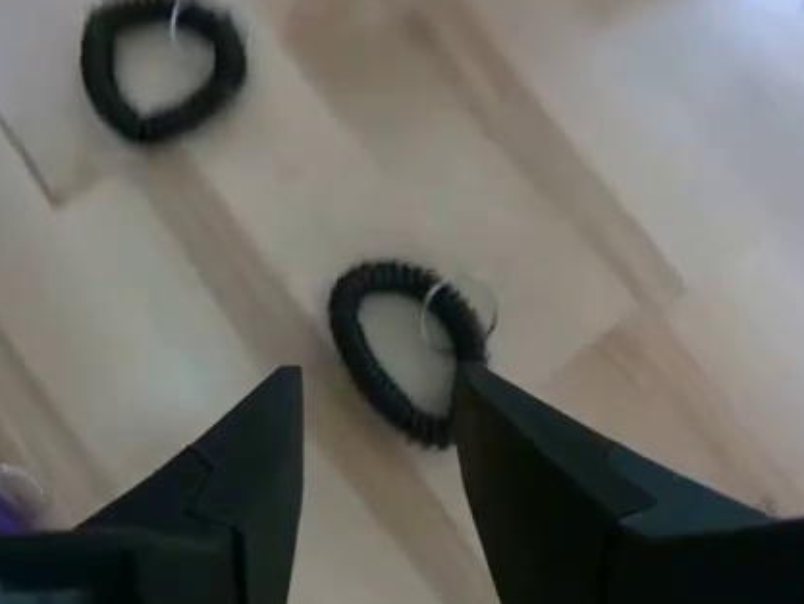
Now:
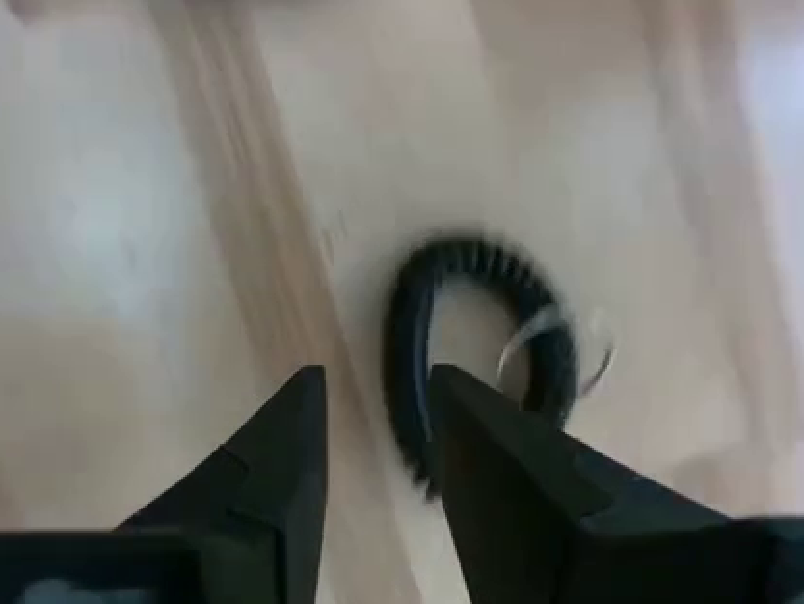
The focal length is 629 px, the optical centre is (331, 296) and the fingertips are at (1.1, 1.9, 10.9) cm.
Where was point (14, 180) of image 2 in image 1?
[77, 301]
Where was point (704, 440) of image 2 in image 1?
[605, 320]
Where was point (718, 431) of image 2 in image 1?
[610, 308]
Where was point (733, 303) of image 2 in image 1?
[579, 221]
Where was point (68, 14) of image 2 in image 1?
[82, 195]
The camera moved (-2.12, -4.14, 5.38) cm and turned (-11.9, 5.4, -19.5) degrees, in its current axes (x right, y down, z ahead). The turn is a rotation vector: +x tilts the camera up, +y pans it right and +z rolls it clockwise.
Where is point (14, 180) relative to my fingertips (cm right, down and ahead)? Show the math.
Match in image 1: (77, 301)
Lens distortion: small
Corrected for the turn = (77, 301) rotated by (11.9, -5.4, 19.5) degrees = (33, 65)
Parallax in y = 65 - 180 = -115 px
Pixels from centre = 65 - 296 = -231 px
Depth = (focal length × move down - pixels from centre × move ahead) / parallax = (629 × (-4.14) - (-231) × 5.38) / (-115) = (-2604.06 - (-1242.78)) / (-115) = -1361.28 / (-115) = 11.8 cm
Right of the camera = (x - centre x) × depth / focal length = (14 - 331) × 11.8 / 629 = -5.9 cm
Down from the camera = (y - centre y) × depth / focal length = (180 - 296) × 11.8 / 629 = -2.2 cm
From the fingertips = (right, down, depth) - fingertips = (-5.9, -2.2, 11.8) - (1.1, 1.9, 10.9) = (-7.0, -4.1, 0.9) cm
Is that point where the fingertips would close? no
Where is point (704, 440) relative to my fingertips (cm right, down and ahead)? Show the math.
Match in image 1: (605, 320)
Lens distortion: small
Corrected for the turn = (605, 320) rotated by (11.9, -5.4, 19.5) degrees = (537, 270)
Parallax in y = 270 - 440 = -170 px
Pixels from centre = 270 - 296 = -26 px
Depth = (focal length × move down - pixels from centre × move ahead) / parallax = (629 × (-4.14) - (-26) × 5.38) / (-170) = (-2604.06 - (-139.88)) / (-170) = -2464.18 / (-170) = 14.5 cm
Right of the camera = (x - centre x) × depth / focal length = (704 - 331) × 14.5 / 629 = 8.6 cm
Down from the camera = (y - centre y) × depth / focal length = (440 - 296) × 14.5 / 629 = 3.3 cm
From the fingertips = (right, down, depth) - fingertips = (8.6, 3.3, 14.5) - (1.1, 1.9, 10.9) = (7.5, 1.4, 3.6) cm
Is that point where the fingertips would close? no
